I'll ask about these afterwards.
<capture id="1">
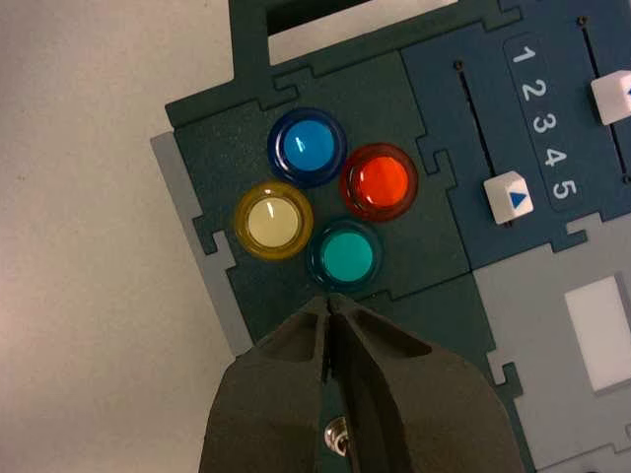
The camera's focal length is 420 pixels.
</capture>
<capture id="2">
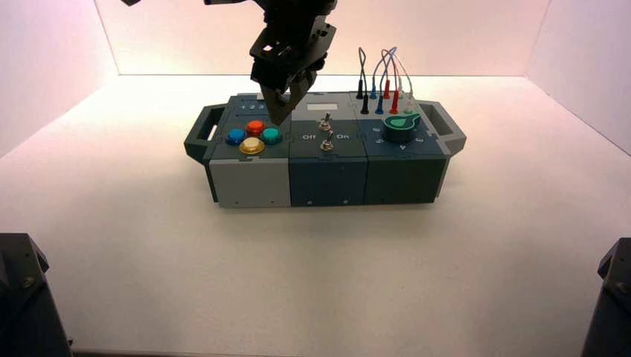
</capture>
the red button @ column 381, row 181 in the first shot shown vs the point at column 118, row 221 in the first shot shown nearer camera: the red button @ column 381, row 181 in the first shot shown
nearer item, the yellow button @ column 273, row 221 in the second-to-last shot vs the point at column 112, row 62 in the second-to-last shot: the yellow button @ column 273, row 221 in the second-to-last shot
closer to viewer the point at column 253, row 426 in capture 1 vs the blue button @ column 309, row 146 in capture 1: the point at column 253, row 426 in capture 1
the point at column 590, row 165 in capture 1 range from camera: 18.4 cm
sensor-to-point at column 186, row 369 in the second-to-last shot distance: 26.8 cm
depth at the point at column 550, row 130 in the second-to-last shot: 18.1 cm
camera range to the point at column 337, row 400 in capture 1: 18.5 cm
